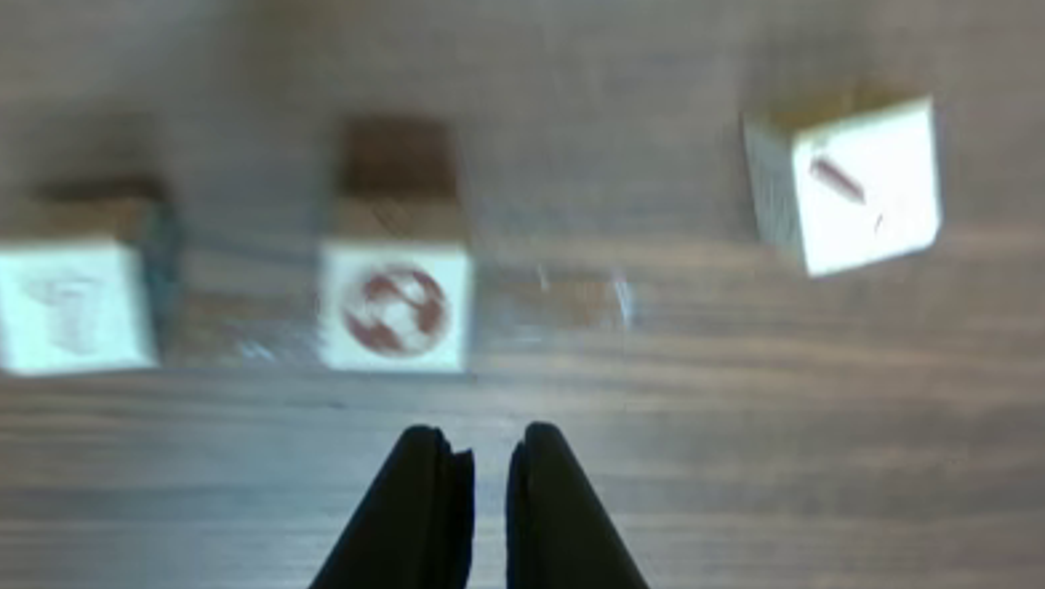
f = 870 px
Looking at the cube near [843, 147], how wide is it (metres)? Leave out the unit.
0.039
